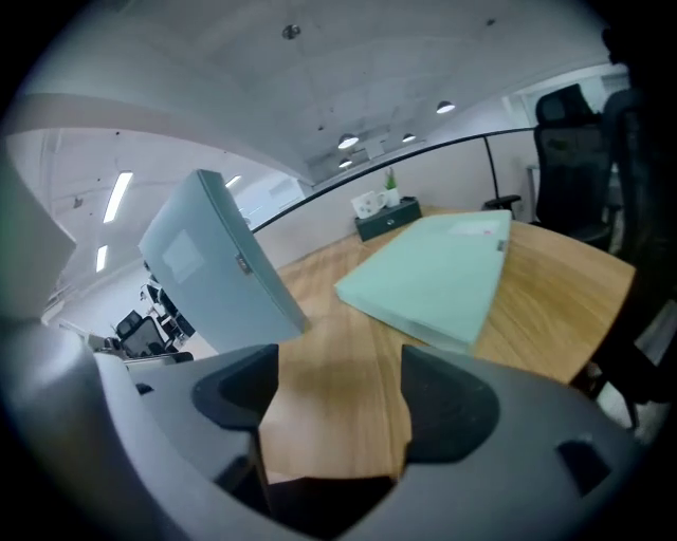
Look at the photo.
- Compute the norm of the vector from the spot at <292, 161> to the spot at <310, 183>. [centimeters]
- Around 175 cm
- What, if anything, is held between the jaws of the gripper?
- The gripper is not holding anything between its jaws.
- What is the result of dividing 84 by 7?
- Dividing 84 by 7 gives 12.
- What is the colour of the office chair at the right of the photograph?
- Black
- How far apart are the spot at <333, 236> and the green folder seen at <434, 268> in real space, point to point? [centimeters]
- Around 61 cm
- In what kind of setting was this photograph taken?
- It was taken in an office with desks and chairs.
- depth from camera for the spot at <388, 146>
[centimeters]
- Around 443 cm
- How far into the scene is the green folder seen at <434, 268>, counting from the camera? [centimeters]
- Around 21 cm
